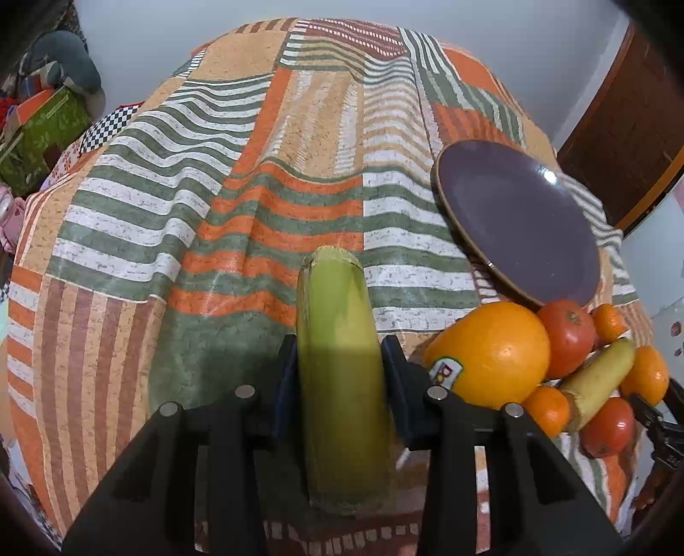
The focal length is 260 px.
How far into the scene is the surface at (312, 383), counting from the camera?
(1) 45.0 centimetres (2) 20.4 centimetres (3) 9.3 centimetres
3
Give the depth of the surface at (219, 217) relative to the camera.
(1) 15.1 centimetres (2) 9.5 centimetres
1
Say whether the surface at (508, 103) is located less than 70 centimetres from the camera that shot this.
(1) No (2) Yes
2
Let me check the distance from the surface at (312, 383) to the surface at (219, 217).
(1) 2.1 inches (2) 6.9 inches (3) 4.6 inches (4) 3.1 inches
3
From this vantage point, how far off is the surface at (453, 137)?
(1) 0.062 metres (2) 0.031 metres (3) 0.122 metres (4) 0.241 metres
4
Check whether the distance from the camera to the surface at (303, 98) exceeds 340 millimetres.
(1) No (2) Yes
1
